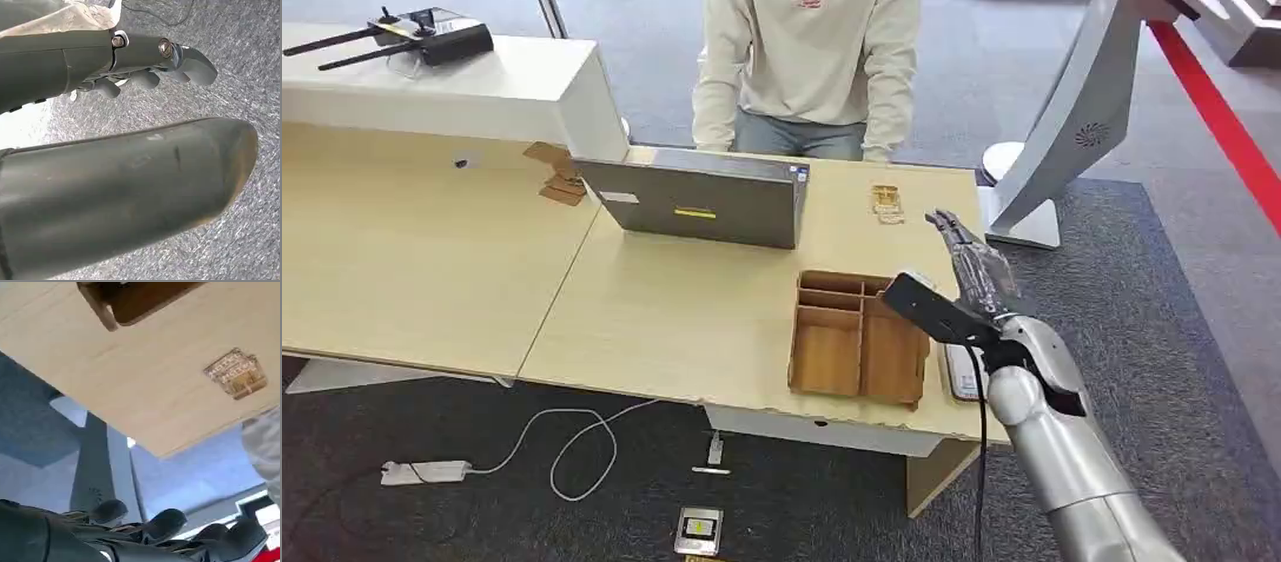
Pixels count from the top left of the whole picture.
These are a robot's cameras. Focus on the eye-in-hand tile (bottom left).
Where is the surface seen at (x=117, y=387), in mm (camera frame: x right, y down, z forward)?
(-28, -44, 481)

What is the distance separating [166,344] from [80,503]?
1.042 meters

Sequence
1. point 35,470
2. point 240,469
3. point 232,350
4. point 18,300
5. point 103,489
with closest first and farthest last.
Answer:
point 18,300 < point 232,350 < point 103,489 < point 35,470 < point 240,469

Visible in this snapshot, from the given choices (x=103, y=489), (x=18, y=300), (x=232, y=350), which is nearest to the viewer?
(x=18, y=300)

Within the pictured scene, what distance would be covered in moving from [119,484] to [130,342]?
101.1 cm

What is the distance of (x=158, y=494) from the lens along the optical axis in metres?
2.814

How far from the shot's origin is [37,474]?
2.124 m

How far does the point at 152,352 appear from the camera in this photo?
0.441 m

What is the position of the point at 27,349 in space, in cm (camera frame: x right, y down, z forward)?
(-11.6, -7.5, 39.3)

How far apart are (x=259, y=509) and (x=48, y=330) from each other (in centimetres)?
332.3

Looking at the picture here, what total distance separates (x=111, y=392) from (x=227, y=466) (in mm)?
2338

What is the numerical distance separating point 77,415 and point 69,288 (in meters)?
1.389

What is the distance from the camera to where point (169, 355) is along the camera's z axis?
451 mm

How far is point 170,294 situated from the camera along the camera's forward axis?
0.661 feet

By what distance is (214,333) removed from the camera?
0.436m

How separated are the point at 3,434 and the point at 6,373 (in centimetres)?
41.5

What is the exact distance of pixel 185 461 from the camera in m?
2.449

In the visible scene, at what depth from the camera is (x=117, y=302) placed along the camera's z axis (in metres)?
0.215

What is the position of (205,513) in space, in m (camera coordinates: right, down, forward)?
(0.615, 0.858, 3.348)

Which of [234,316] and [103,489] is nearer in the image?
[234,316]

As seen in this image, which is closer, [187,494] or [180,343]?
[180,343]

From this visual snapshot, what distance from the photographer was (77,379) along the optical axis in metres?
0.451

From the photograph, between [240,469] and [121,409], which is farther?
[240,469]
